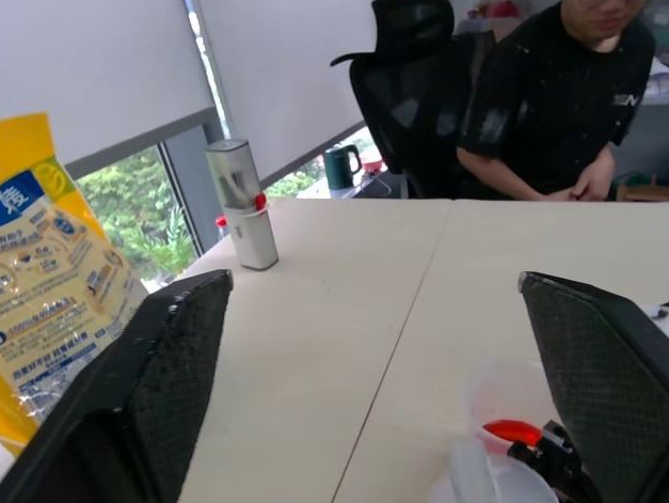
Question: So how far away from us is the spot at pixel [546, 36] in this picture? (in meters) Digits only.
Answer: 0.910

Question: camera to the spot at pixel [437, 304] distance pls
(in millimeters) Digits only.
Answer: 507

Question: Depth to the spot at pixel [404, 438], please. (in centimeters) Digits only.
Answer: 35.8

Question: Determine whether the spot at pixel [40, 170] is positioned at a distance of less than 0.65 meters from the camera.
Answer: yes

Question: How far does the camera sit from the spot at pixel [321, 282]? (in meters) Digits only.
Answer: 0.582

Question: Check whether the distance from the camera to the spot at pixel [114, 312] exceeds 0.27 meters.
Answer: yes

